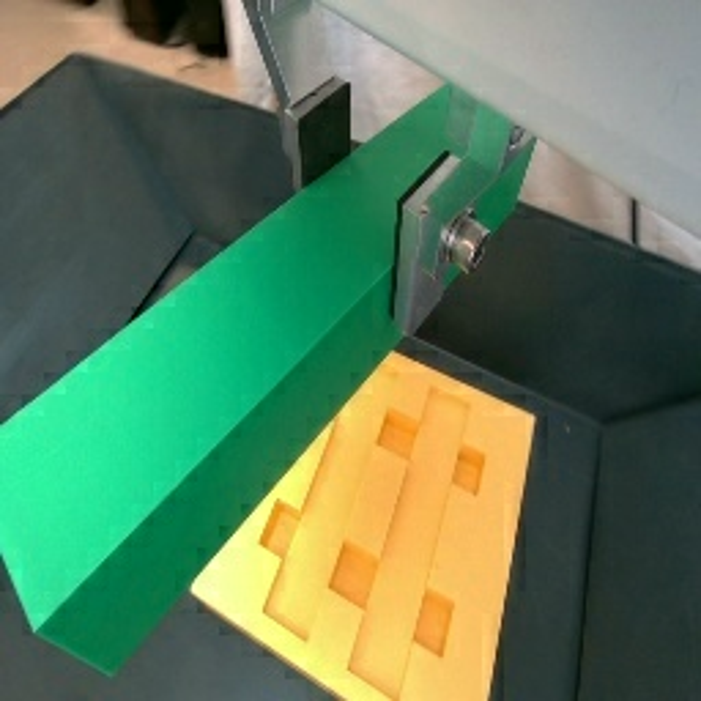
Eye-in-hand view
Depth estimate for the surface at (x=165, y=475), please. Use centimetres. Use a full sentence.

From the lens, the surface at (x=165, y=475) is about 9.9 centimetres away.

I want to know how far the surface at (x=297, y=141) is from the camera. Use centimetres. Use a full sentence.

In camera coordinates, the surface at (x=297, y=141) has a depth of 14.4 centimetres.

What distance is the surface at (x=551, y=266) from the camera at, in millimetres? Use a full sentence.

The surface at (x=551, y=266) lies at roughly 388 millimetres from the camera.

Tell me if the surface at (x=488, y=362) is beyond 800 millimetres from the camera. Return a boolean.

False

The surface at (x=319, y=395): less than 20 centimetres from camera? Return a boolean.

True

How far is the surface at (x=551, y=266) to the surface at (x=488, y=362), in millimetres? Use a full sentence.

From the surface at (x=551, y=266) to the surface at (x=488, y=362) it is 116 millimetres.

